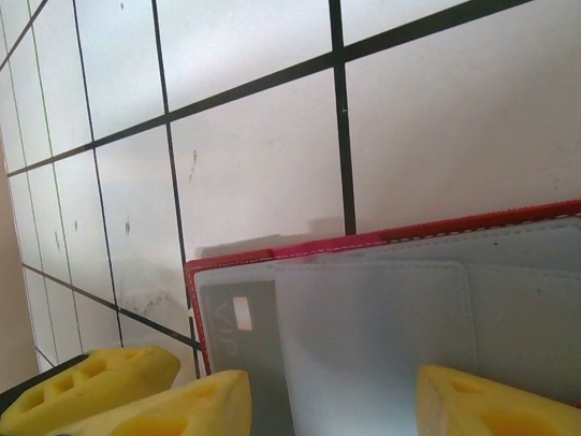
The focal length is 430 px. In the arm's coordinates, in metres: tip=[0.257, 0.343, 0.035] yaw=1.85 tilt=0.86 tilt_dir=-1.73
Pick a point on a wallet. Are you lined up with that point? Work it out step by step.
Wallet: pixel (541, 300)
Where the gripper would land if lowered straight down: (381, 366)
Offset right in the image ~ 0.035 m
Offset up in the image ~ 0.024 m
Image right, in the arm's axes = (cos(yaw), sin(yaw)) = (cos(1.85), sin(1.85)) = (-0.276, 0.961)
Image up, in the arm's axes = (-sin(yaw), cos(yaw)) = (-0.961, -0.276)
Move = offset right * image right + offset up * image up = 0.035 * (-0.276, 0.961) + 0.024 * (-0.961, -0.276) = (-0.033, 0.027) m
Goal = tip + move = (0.257, 0.343) + (-0.033, 0.027) = (0.224, 0.370) m
Length of the move = sqrt((-0.033)**2 + 0.027**2) = 0.043 m
Lined up (within 0.02 m)? 0.043 >= 0.02, so no
